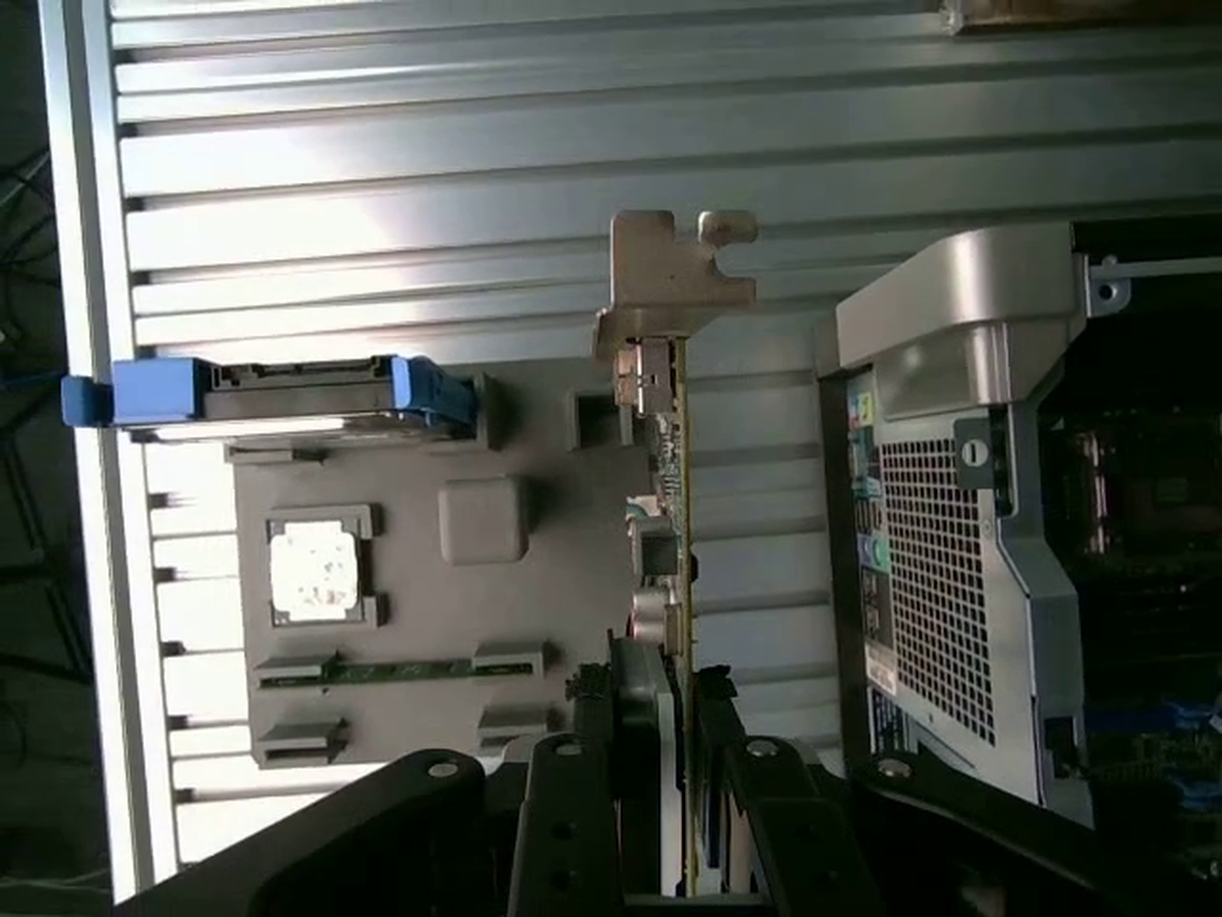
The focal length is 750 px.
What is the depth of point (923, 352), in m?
0.29
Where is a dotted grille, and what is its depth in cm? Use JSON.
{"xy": [930, 511], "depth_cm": 30.5}
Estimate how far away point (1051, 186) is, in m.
0.41
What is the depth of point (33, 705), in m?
1.22
